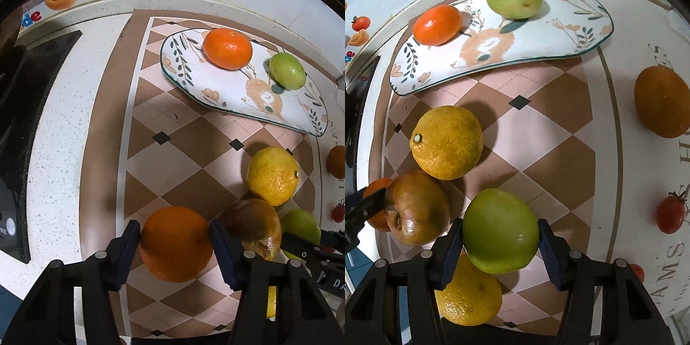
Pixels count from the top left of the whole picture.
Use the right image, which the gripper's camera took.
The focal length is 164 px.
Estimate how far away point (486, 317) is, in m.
0.096
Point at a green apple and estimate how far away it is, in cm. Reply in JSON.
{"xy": [500, 230], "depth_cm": 8.9}
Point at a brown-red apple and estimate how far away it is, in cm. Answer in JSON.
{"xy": [417, 206], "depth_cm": 10.9}
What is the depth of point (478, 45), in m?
0.132
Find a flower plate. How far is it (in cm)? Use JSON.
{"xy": [554, 45], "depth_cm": 10.4}
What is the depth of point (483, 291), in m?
0.103
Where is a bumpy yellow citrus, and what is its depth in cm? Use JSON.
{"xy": [447, 142], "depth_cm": 9.9}
